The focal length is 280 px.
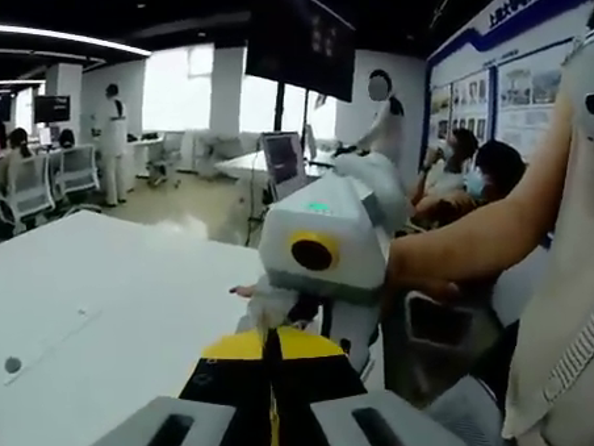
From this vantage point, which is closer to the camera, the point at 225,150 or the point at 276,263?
the point at 276,263

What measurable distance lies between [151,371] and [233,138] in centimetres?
473.0

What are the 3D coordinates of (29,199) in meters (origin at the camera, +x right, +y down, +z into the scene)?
(-2.338, -0.143, 1.592)

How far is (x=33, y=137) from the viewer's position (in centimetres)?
217.5

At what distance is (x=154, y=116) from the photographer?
482.6 centimetres

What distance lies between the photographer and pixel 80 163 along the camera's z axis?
2.349 m

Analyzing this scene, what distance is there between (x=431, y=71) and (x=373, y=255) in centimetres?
464.3

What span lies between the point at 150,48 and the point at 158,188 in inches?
123.17

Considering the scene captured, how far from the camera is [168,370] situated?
380 millimetres

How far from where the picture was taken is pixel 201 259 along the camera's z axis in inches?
29.44

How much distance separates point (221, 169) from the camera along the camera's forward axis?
7.386 feet

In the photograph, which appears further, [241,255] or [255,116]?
[255,116]

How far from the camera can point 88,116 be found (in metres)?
4.782

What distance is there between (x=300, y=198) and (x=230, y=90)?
17.110 ft

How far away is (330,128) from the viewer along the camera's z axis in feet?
14.826

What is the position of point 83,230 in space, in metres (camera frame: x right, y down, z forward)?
(-0.760, 0.046, 0.785)

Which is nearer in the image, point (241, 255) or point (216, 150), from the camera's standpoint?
point (241, 255)
